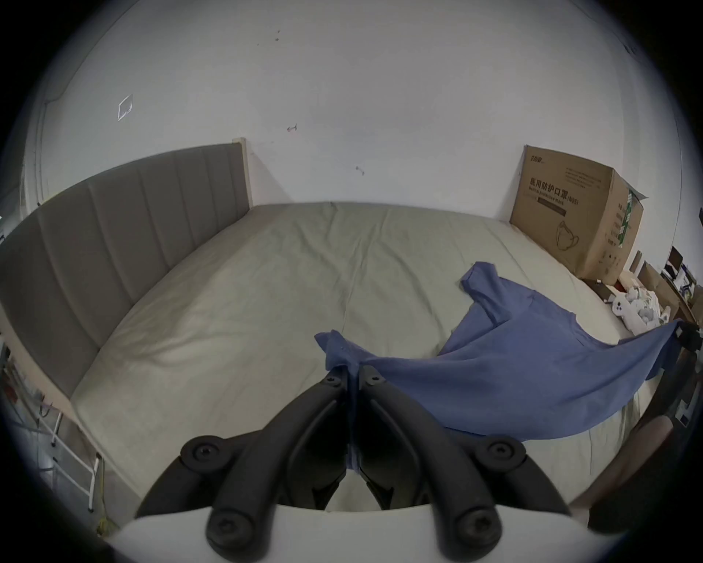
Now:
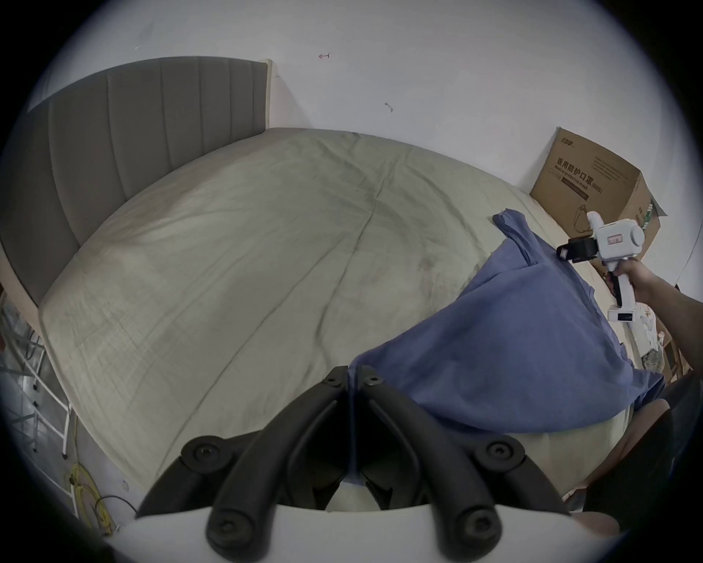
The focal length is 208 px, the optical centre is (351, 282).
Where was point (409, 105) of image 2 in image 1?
[378, 165]
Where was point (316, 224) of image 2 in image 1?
[298, 347]
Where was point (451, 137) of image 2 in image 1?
[423, 188]
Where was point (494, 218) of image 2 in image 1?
[462, 282]
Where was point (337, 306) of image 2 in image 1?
hidden
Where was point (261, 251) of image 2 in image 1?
[259, 380]
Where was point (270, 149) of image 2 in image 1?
[254, 244]
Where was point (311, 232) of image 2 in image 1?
[295, 356]
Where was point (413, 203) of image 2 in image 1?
[383, 299]
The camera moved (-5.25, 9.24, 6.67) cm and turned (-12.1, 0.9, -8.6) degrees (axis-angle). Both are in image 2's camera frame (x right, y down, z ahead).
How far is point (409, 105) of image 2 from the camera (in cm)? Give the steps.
In image 1: (378, 165)
Lens distortion: too large to triangulate
Estimated depth ≈ 71.6 cm
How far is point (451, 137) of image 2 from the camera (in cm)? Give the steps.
In image 1: (423, 188)
Lens distortion: too large to triangulate
Estimated depth ≈ 79.0 cm
